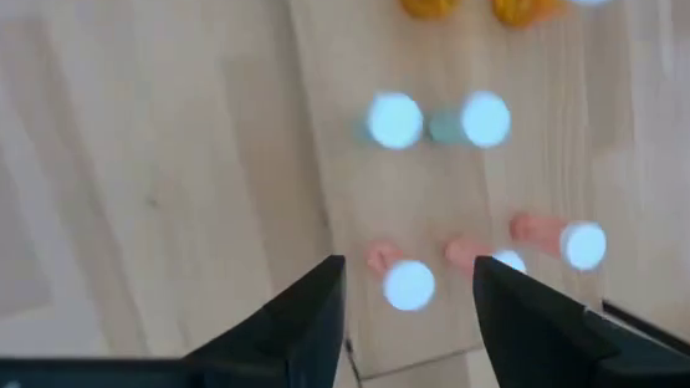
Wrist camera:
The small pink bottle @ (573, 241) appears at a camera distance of 227 millimeters.
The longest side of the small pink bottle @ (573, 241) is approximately 65 millimeters.
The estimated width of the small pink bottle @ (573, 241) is 23 millimeters.
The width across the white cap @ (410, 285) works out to 28 millimeters.
